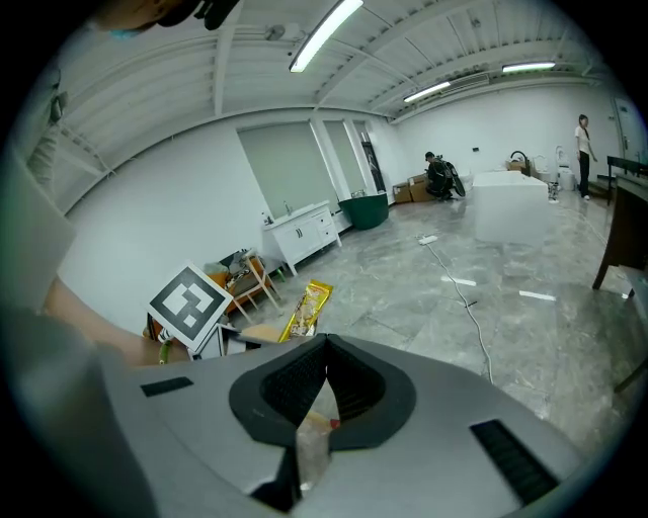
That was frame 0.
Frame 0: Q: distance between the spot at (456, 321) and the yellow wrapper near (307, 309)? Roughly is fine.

1.0m

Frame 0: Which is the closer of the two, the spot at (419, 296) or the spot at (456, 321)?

The spot at (456, 321)

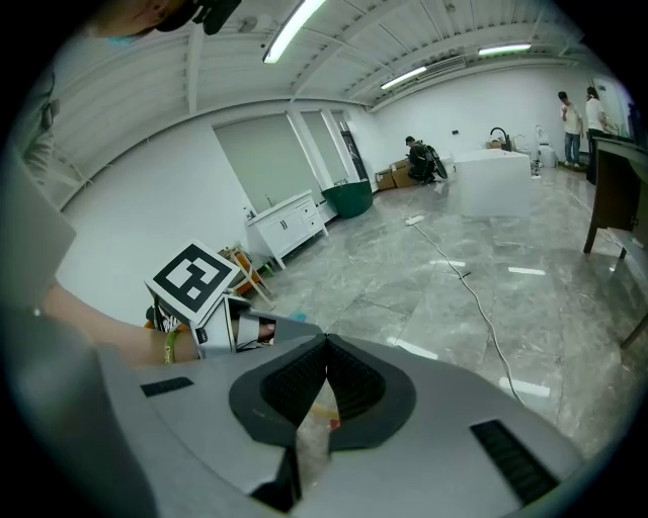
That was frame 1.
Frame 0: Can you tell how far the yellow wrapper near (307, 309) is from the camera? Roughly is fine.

0.2m

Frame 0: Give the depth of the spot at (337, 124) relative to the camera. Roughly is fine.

2.9m

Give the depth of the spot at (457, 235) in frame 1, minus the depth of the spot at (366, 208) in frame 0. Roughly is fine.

-1.5m

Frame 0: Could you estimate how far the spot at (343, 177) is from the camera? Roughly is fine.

3.0m

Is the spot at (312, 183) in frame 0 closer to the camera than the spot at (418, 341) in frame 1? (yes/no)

No

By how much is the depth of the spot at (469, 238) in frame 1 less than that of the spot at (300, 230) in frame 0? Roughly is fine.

1.2m

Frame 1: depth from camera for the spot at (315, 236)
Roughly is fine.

2.8m

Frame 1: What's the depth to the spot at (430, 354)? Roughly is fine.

0.5m

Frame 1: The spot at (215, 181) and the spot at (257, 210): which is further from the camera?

The spot at (257, 210)

